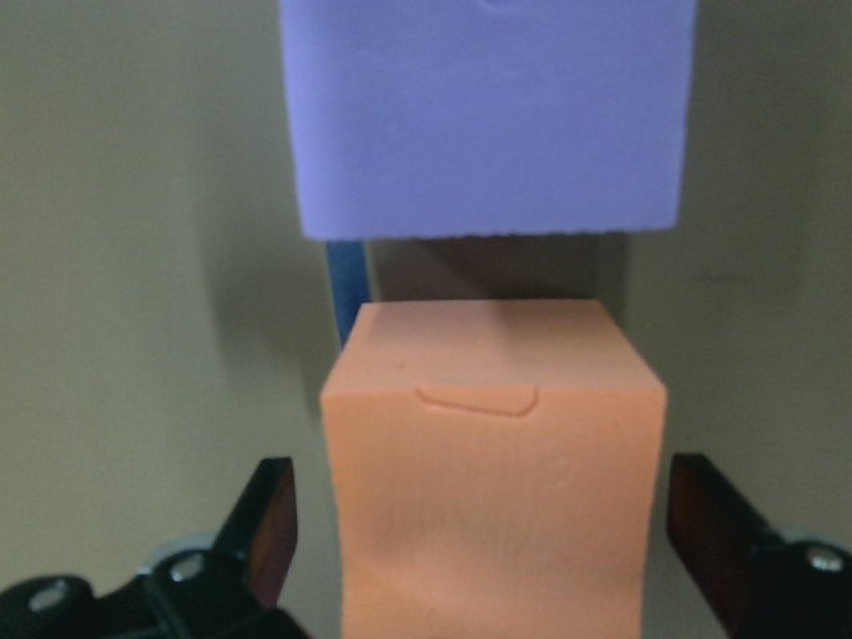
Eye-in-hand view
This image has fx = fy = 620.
1. How far is the orange block at (491,466) from the end effector fingertips?
A. 0.030 m B. 0.050 m
B. 0.050 m
